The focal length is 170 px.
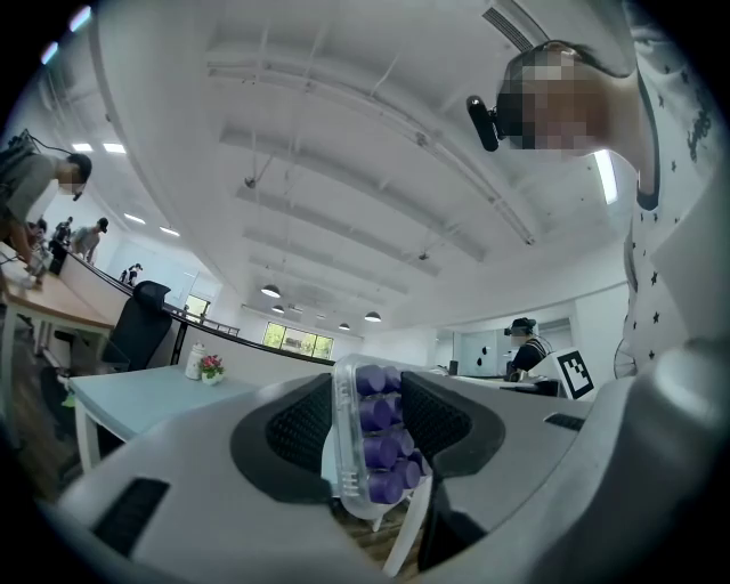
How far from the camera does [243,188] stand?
2.835 metres

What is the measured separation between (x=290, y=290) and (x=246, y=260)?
76.57 inches

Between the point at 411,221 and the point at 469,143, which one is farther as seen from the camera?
the point at 411,221

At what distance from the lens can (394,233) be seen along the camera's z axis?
12.018 feet

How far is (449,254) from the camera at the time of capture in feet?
12.765

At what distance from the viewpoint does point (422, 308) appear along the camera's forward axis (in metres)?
5.073

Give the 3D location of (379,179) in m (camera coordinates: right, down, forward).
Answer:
(0.220, -1.750, 2.467)

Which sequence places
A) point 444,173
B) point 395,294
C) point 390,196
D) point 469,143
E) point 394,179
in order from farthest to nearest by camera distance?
point 395,294
point 390,196
point 394,179
point 444,173
point 469,143

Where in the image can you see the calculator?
(372, 439)

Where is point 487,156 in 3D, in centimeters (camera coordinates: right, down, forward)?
(148.6, -162.0, 152.4)

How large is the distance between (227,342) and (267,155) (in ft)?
9.138

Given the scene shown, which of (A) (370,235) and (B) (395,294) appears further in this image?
(B) (395,294)

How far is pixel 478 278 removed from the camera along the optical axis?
3.679 m

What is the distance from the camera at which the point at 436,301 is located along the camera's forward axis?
15.383ft

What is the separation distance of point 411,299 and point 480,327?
2383 mm

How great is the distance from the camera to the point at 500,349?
4052mm

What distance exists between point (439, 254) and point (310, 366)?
12.731 feet

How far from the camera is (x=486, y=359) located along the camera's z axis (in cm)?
430.5
